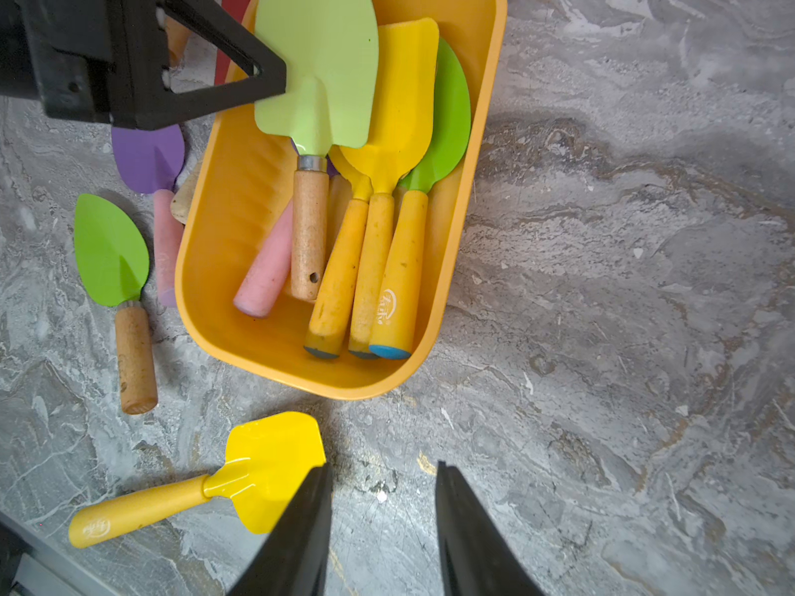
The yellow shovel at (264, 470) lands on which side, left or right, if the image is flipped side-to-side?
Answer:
right
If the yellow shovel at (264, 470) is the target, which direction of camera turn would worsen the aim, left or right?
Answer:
right
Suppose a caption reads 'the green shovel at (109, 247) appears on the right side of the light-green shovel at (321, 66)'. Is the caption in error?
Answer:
yes
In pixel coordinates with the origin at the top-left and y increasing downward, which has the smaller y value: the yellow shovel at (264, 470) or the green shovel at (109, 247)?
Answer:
the green shovel
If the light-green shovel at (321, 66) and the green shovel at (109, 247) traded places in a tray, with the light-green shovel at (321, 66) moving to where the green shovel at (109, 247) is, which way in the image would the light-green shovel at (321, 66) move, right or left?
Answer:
left
